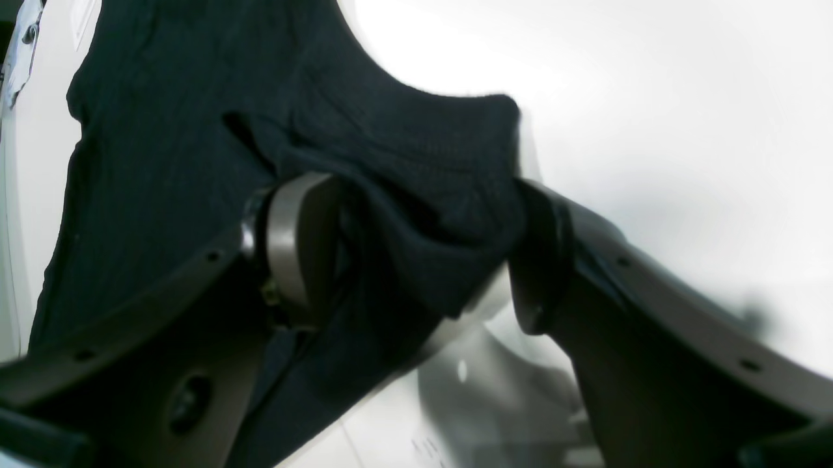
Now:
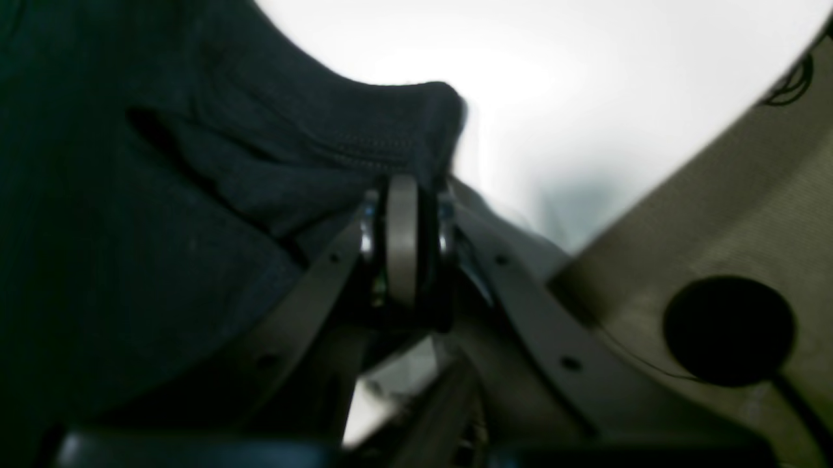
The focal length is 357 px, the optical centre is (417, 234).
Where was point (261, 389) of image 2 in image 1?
on the gripper
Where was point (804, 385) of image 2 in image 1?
out of view
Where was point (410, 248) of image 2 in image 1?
moved
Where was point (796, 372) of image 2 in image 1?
out of view
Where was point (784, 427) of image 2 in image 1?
out of view
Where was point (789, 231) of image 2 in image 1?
out of view
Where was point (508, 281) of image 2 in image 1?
on the gripper
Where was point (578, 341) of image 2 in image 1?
on the gripper
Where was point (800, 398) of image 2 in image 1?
out of view
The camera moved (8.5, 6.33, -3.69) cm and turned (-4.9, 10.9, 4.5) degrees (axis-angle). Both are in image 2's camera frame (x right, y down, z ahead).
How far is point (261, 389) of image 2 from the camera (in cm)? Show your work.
In image 1: it moves with the camera, so can't triangulate
Estimated depth ≈ 5.1 cm
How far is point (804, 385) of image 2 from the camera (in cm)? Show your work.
In image 1: out of view, so can't triangulate
Estimated depth ≈ 66.7 cm
